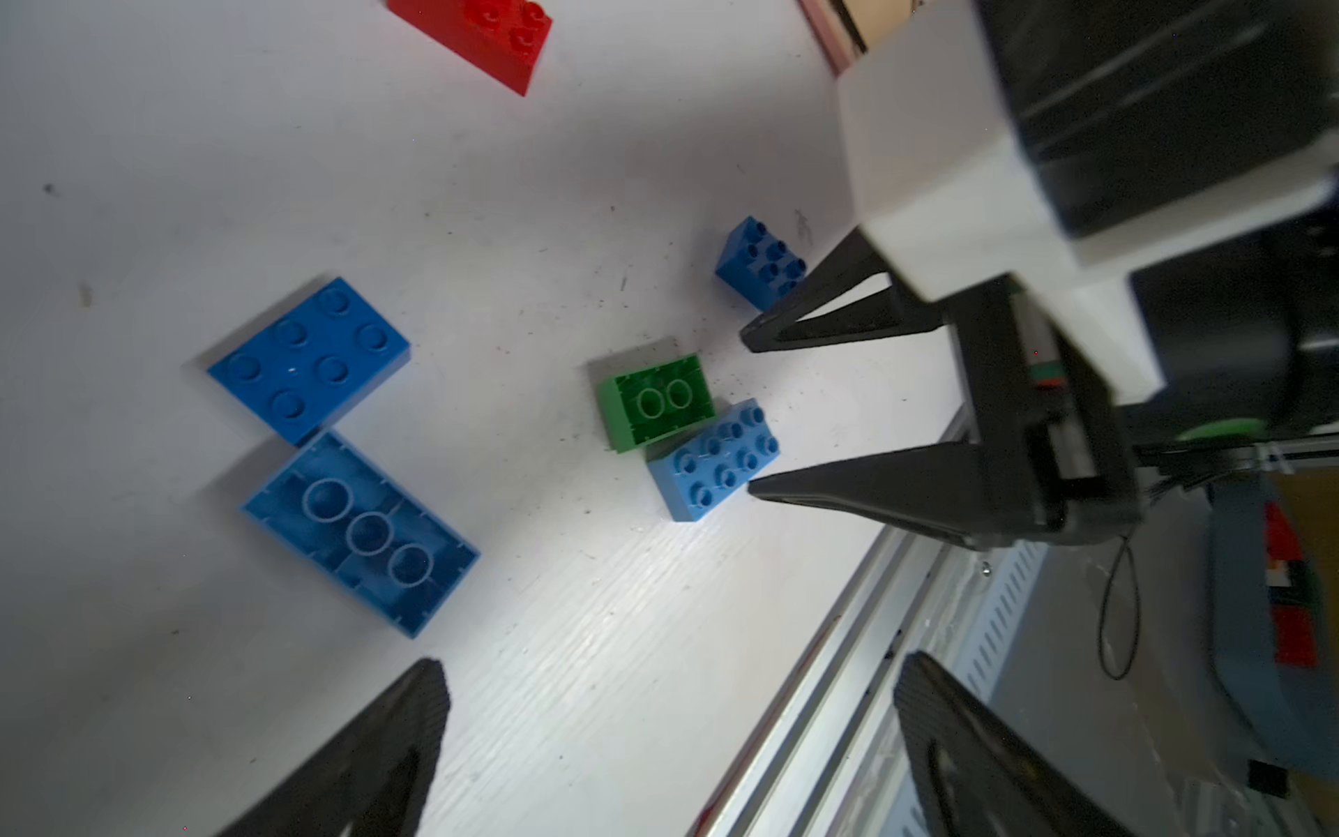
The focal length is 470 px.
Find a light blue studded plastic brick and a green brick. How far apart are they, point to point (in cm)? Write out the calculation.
Light blue studded plastic brick: at (722, 457), depth ≈ 22.8 cm
Green brick: at (653, 402), depth ≈ 21.9 cm
Difference across the image ≈ 4.2 cm
Depth difference = 22.8 − 21.9 = 0.9 cm
Total distance = √(difference across the image² + depth difference²) = √(4.2² + 0.9²) = 4.3 cm
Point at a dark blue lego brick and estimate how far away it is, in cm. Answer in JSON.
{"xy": [332, 507], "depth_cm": 15.2}
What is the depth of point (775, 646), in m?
0.24
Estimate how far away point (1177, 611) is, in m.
0.47
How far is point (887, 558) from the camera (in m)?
0.30
